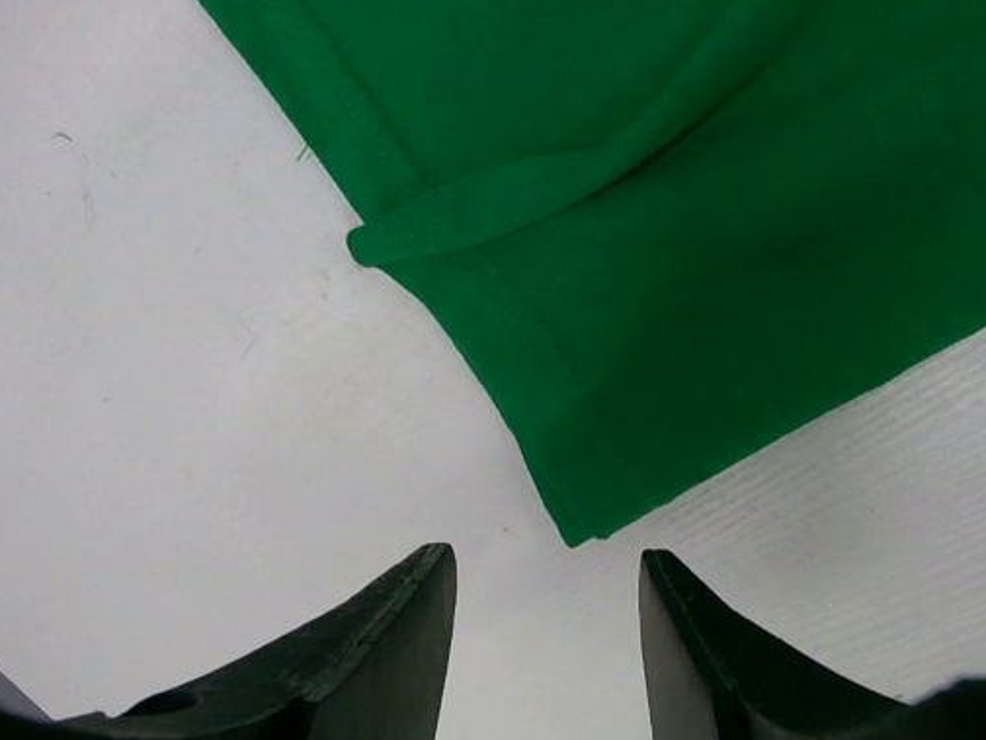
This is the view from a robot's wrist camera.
Robot, how far are your fingertips from the green cloth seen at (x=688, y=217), in centimeters?
That's about 8 cm.
